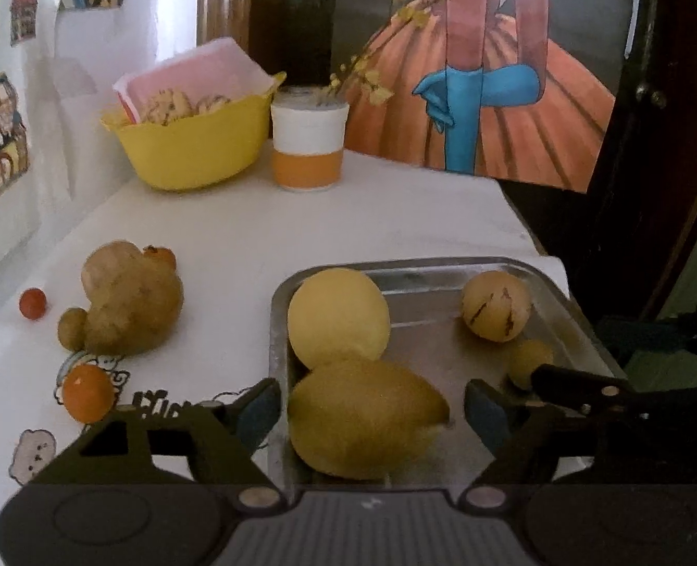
Question: Could you estimate how far the round pale yellow fruit @ (338, 315) is from the camera? Use cm. Round it.
Answer: Around 19 cm

Question: Could you estimate how far the spot at (141, 433) is from the camera? Use cm. Round it.
Answer: Around 8 cm

Question: Could you estimate how far the pointed yellow lemon @ (363, 417) is from the camera? Use cm. Round it.
Answer: Around 13 cm

Question: Could you estimate how far the lumpy brown potato @ (129, 294) is from the camera? Use cm. Round it.
Answer: Around 19 cm

Question: Could you estimate how far the small green-brown fruit @ (73, 328) is from the camera? Use cm. Round it.
Answer: Around 20 cm

Question: Could you estimate how far the shallow stainless steel tray @ (551, 289) is from the camera? Use cm. Round it.
Answer: Around 26 cm

